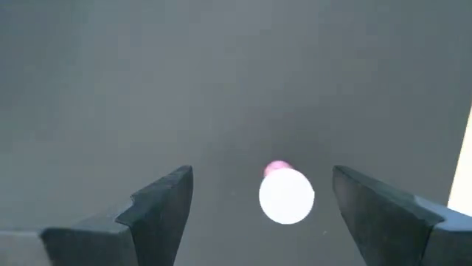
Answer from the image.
From the fingertips, the distance to the pink bottle at (285, 193) comes to 19 mm.
